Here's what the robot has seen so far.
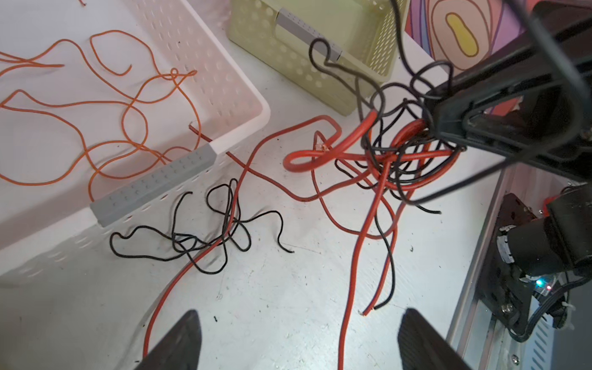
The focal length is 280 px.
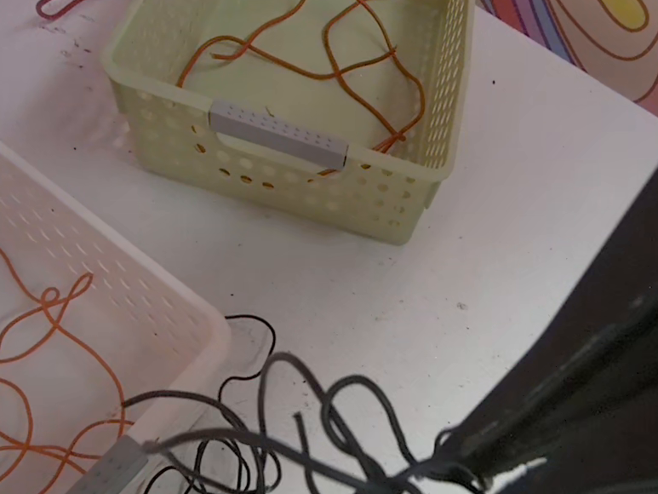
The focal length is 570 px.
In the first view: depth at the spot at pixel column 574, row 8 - 12.7 cm
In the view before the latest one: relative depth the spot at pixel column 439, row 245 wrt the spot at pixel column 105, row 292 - 14.2 cm
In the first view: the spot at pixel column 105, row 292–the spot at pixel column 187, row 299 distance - 5.8 cm
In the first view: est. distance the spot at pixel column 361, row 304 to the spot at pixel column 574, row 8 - 26.1 cm
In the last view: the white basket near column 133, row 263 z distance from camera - 29.7 cm
